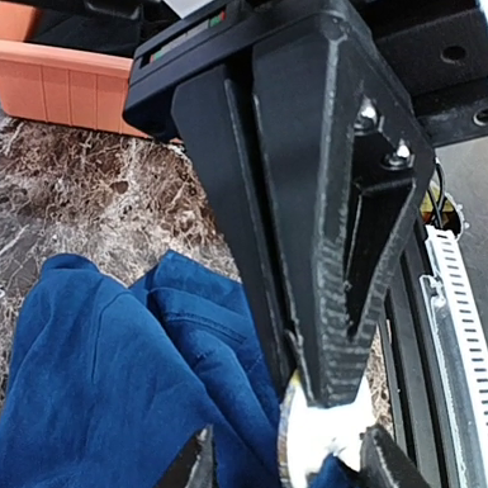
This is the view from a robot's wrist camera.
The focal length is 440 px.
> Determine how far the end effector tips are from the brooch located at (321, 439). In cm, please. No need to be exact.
About 1 centimetre
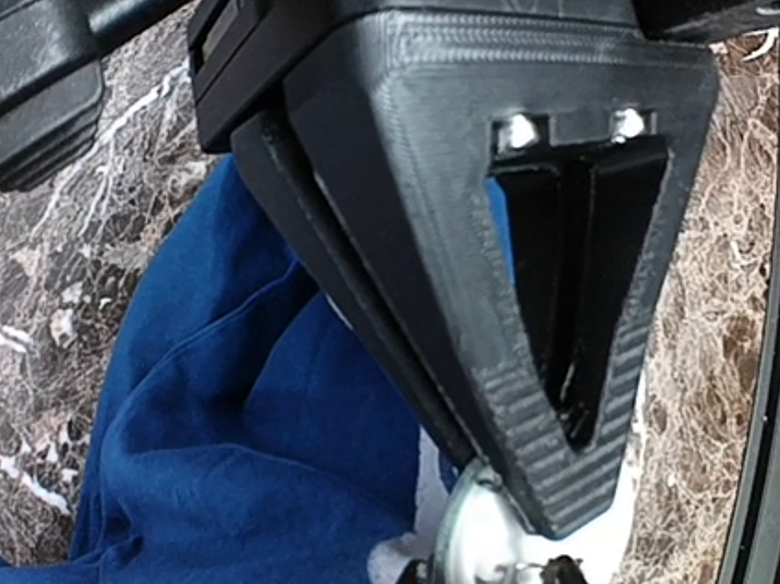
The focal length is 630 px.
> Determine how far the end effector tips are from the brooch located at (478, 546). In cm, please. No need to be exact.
About 1 centimetre
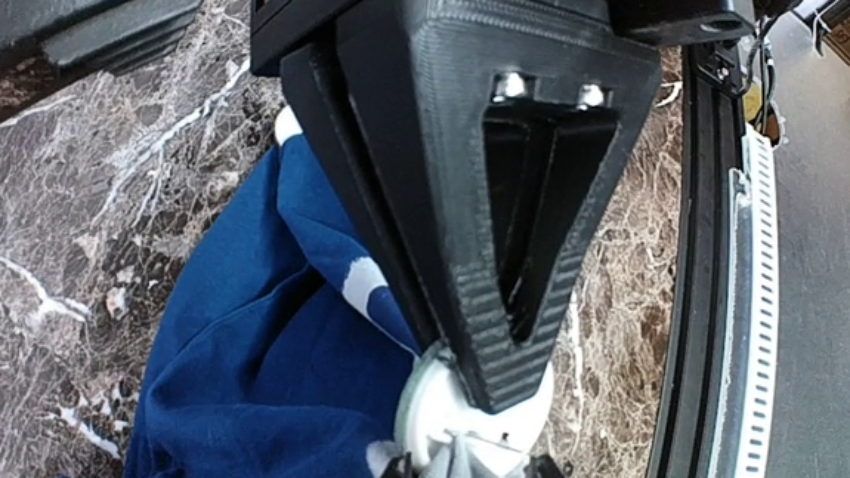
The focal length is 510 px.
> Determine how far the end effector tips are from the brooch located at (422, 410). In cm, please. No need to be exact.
About 2 centimetres
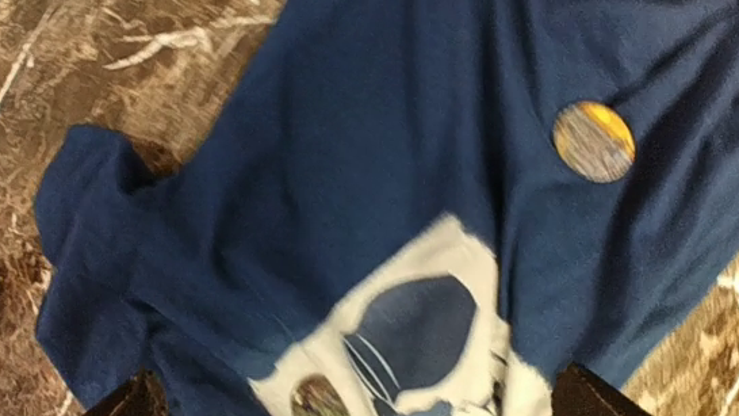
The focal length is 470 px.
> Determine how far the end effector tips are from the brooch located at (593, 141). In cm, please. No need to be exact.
About 18 centimetres
